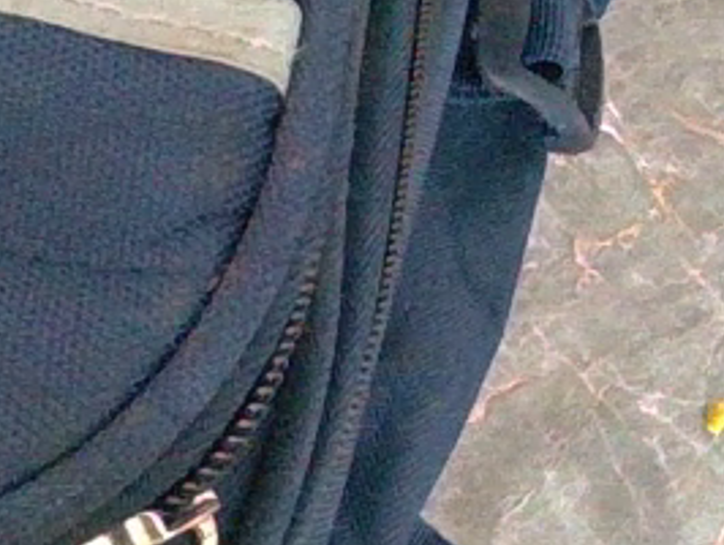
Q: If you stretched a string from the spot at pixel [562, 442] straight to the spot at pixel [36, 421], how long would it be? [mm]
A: 180 mm
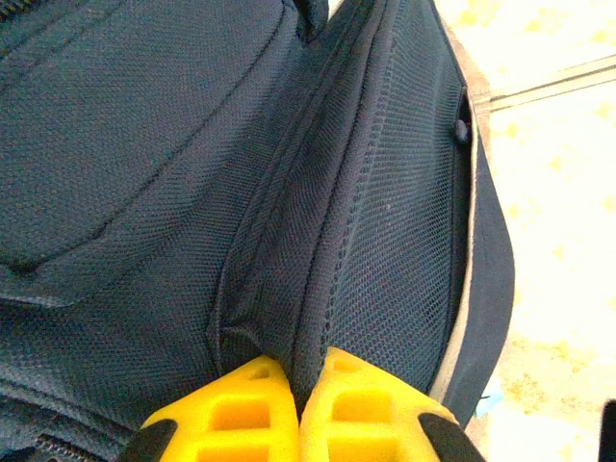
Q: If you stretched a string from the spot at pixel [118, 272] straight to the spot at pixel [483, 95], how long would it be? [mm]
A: 659 mm
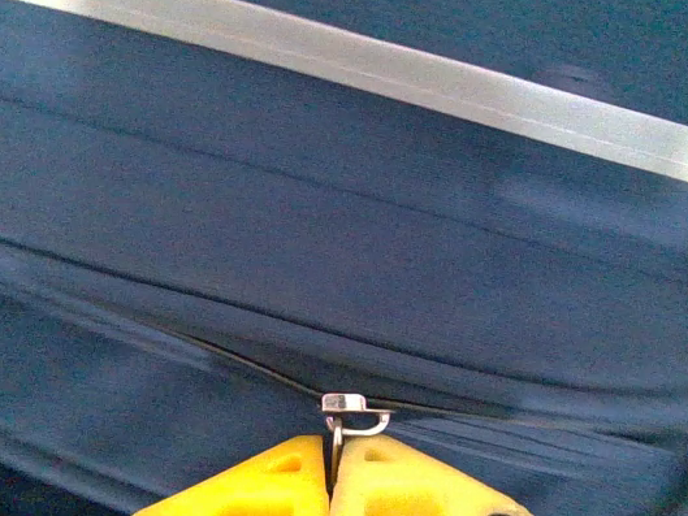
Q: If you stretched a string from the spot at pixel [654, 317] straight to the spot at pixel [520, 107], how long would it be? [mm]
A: 51 mm
